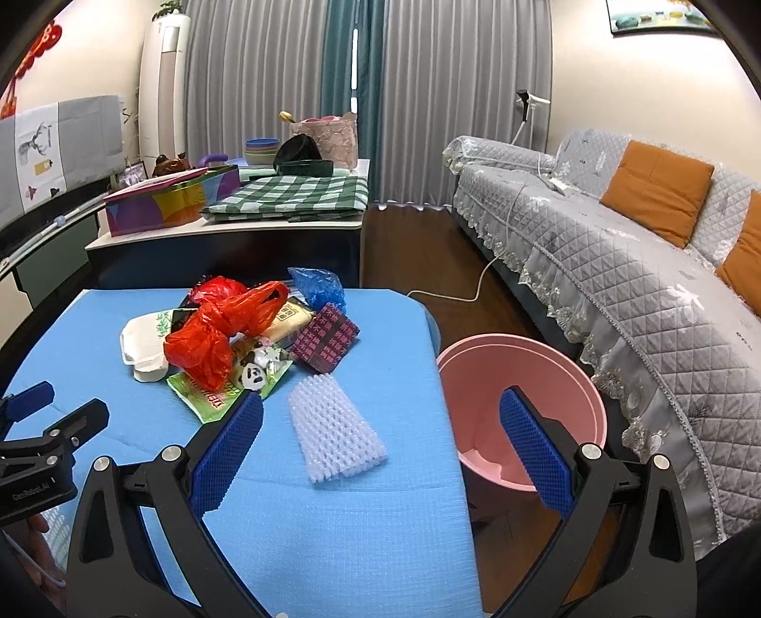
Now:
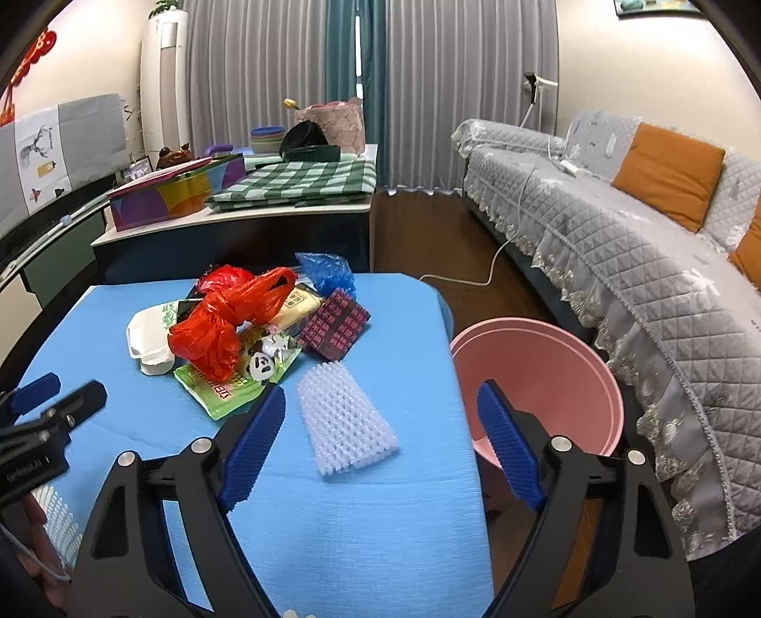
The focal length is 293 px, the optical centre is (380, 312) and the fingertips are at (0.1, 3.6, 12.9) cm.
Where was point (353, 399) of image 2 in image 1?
[342, 409]
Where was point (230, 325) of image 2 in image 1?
[224, 336]
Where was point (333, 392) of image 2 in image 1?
[323, 403]
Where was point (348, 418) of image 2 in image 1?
[338, 427]
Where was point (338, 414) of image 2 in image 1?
[328, 424]
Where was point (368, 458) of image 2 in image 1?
[357, 466]
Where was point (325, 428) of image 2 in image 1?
[316, 437]
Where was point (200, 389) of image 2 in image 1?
[193, 397]
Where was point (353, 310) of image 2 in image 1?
[343, 324]
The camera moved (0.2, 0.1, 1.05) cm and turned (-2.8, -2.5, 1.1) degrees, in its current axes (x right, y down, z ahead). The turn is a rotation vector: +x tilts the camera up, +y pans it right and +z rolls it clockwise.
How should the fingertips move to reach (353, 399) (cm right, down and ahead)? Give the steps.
In image 1: (342, 409)
Lens distortion: small
Without the rotation = (342, 409) rotated by (2.8, 2.5, -1.1) degrees = (357, 394)
Disparity in y = 394 - 399 = -5 px, too small to triangulate
Depth by eye: about 21.7 cm
Right of the camera: about -2.1 cm
Down from the camera: about 6.6 cm
Offset = (right, down, depth) - fingertips = (-2.1, 6.6, 21.7) - (0.1, 3.6, 12.9) = (-2.2, 3.0, 8.8) cm
Between the fingers? no
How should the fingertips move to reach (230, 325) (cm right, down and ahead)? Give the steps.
In image 1: (224, 336)
Lens distortion: too large to triangulate
Depth by eye: about 24.9 cm
Right of the camera: about -14.0 cm
Down from the camera: about 1.3 cm
Offset = (right, down, depth) - fingertips = (-14.0, 1.3, 24.9) - (0.1, 3.6, 12.9) = (-14.1, -2.3, 12.0) cm
Between the fingers? no
